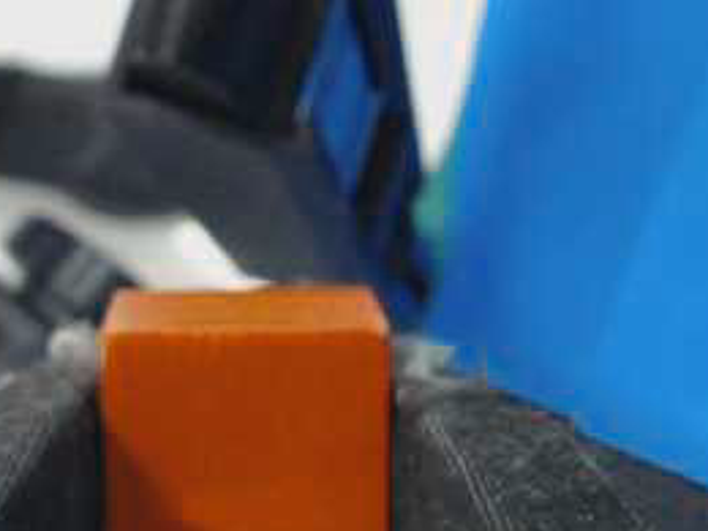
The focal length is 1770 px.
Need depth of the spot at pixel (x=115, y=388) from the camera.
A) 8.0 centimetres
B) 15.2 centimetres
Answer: B)
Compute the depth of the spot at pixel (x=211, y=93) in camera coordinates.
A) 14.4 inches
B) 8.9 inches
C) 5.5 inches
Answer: B)
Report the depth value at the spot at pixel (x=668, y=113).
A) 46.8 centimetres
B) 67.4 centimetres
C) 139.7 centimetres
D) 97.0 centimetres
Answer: A)
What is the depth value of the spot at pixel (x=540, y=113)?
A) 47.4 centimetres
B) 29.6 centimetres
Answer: A)
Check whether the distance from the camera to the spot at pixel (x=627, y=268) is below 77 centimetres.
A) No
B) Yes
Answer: B)
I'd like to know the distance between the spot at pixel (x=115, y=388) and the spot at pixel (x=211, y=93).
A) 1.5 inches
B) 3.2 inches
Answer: B)
